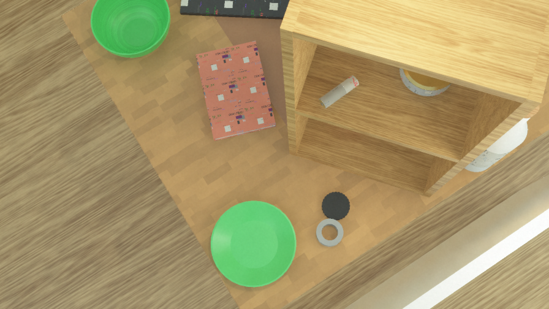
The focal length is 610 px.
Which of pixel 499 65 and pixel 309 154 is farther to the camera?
pixel 309 154

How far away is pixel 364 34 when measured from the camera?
669 mm

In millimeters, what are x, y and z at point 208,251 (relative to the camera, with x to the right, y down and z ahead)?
(-130, 192, 1197)

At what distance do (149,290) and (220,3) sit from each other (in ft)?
3.215

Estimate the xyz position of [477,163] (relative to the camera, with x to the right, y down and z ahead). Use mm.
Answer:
(385, 17, 1154)

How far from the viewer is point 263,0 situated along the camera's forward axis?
131.1 cm

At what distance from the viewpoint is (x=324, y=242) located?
3.847 feet

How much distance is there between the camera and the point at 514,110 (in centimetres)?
68.3

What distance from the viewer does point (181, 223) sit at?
6.337 ft

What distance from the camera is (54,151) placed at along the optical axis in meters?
2.007

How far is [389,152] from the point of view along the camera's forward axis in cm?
121.3

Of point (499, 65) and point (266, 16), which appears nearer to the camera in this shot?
point (499, 65)

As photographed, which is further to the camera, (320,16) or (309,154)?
(309,154)

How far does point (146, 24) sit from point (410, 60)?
804 millimetres

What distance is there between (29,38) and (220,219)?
130.1cm

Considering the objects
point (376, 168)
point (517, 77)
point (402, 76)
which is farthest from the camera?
point (376, 168)

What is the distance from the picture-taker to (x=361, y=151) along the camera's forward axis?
3.992 ft

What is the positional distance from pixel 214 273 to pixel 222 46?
0.845m

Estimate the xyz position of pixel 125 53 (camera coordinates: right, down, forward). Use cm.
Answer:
(-31.6, -21.5, 128.5)

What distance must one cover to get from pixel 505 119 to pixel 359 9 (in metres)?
0.216

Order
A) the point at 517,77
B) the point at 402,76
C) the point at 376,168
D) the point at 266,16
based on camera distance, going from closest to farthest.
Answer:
the point at 517,77
the point at 402,76
the point at 376,168
the point at 266,16

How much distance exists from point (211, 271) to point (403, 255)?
0.599m

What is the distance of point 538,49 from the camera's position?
656 mm
